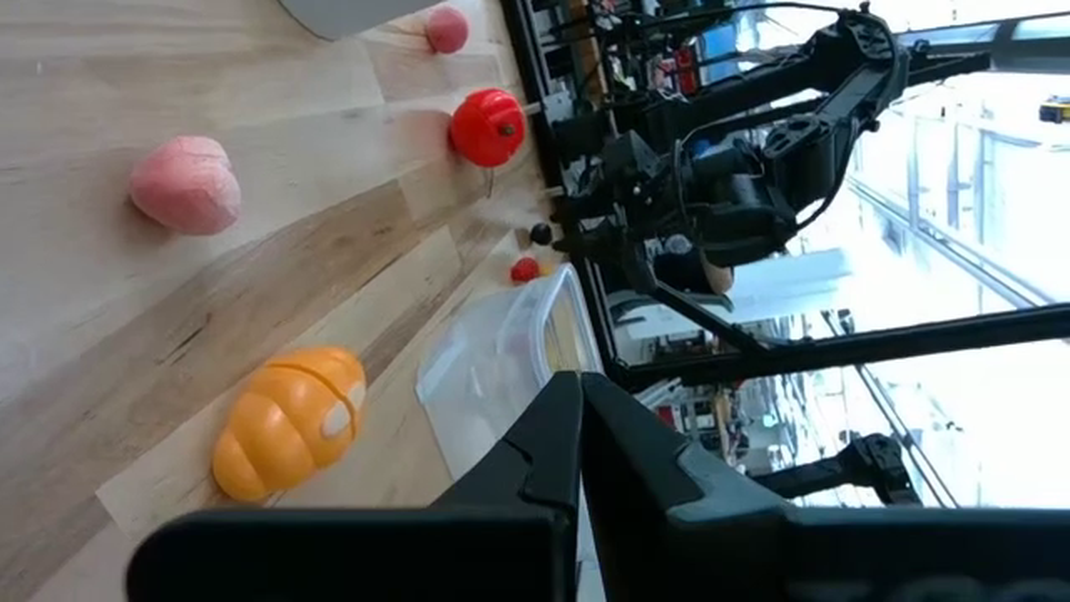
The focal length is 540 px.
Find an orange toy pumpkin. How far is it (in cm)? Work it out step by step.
Position in the image: (291, 428)
Edges: (258, 372), (317, 469)
Apparent size = sqrt((317 - 258)^2 + (469 - 372)^2) = 114 px
Physical size ≈ 4.2 cm
Depth = focal length * physical size / apparent size = 540 * 4.2 / 114 = 19.9 cm
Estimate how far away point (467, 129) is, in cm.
41.3
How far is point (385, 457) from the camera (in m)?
0.277
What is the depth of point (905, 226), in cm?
366.4
